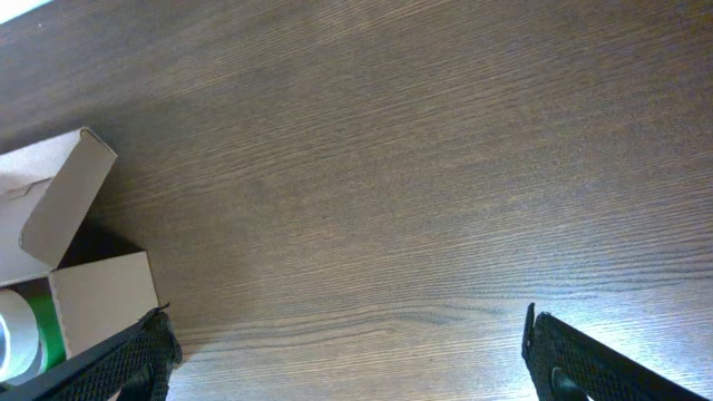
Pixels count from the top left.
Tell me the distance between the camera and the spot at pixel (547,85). 301 mm.
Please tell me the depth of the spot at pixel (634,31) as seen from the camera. 286 mm.
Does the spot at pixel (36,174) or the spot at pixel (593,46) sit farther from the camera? The spot at pixel (36,174).
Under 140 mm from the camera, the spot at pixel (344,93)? No.
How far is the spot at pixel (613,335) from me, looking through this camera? 297 mm.
